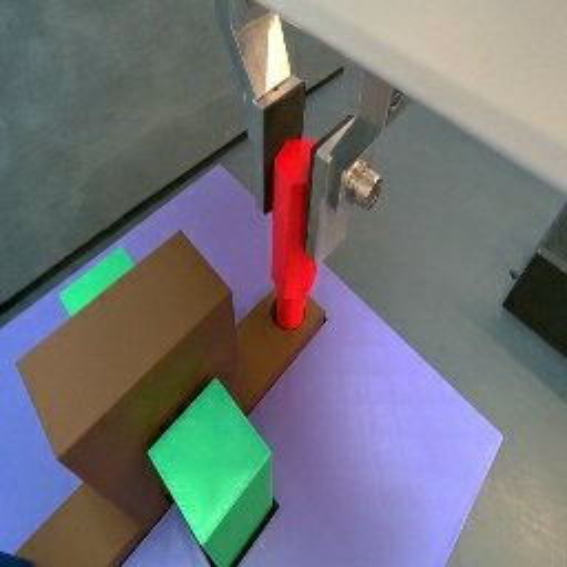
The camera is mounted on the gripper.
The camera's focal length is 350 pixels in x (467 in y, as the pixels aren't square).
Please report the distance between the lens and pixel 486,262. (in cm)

The depth is 29.8 cm.

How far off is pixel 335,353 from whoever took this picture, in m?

I'd estimate 0.195 m.

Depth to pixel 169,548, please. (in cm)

15.0 cm from the camera.

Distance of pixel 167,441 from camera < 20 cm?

Yep

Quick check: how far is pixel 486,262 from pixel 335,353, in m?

It comes to 0.186 m.

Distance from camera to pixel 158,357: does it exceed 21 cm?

Nope

